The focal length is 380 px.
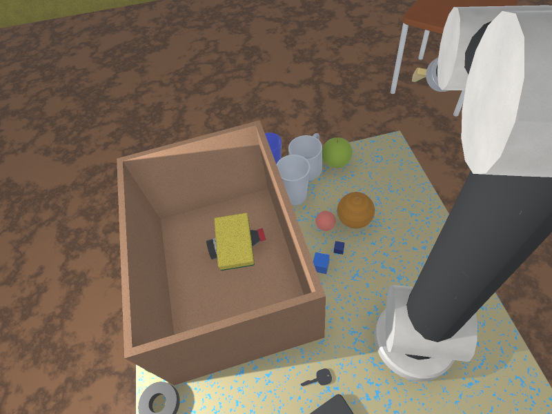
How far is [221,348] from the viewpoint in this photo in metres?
0.615

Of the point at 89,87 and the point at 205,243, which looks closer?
the point at 205,243

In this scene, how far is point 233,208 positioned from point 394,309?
1.544 ft

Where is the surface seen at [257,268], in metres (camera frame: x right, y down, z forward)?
(-0.042, 0.136, 0.828)

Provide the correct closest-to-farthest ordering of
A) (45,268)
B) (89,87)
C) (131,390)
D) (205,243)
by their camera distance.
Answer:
(205,243), (131,390), (45,268), (89,87)

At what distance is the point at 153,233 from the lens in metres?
0.827

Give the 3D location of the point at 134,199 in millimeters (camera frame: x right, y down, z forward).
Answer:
(-286, -16, 756)

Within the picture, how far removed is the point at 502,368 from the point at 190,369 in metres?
0.557

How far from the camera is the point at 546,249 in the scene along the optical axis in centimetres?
159.5

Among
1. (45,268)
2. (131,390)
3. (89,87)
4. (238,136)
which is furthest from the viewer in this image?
(89,87)

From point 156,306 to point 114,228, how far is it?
1.316 metres

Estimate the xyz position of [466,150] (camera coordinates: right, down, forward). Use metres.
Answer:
(0.152, -0.045, 0.299)

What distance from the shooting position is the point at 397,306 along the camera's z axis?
586mm

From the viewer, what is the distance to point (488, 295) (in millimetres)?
429

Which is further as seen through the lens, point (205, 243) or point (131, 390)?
point (131, 390)

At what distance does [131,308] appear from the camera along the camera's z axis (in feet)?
1.894

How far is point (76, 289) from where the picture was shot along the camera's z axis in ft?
5.602

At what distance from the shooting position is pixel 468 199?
1.119ft

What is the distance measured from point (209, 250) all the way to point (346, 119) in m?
1.560

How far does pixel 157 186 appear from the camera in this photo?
0.836 metres

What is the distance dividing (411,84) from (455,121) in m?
0.378

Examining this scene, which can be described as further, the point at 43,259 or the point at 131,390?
the point at 43,259

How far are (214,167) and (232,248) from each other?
188 mm
